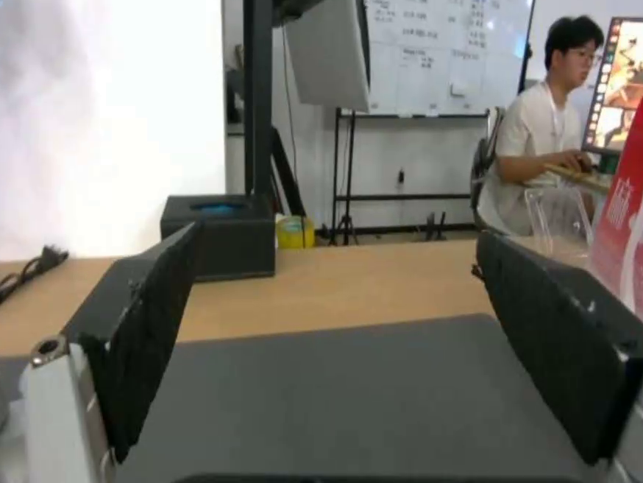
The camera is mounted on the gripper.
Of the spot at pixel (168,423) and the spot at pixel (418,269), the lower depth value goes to the spot at pixel (168,423).
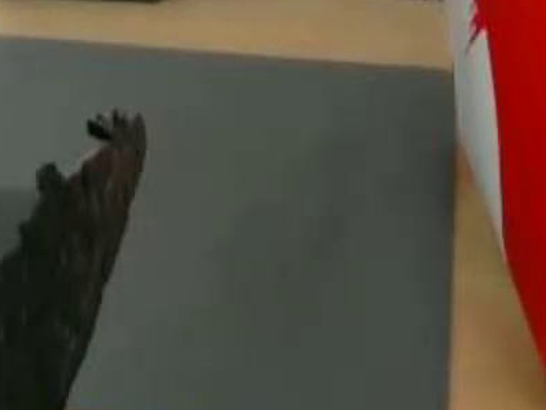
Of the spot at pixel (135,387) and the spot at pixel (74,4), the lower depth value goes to the spot at pixel (135,387).
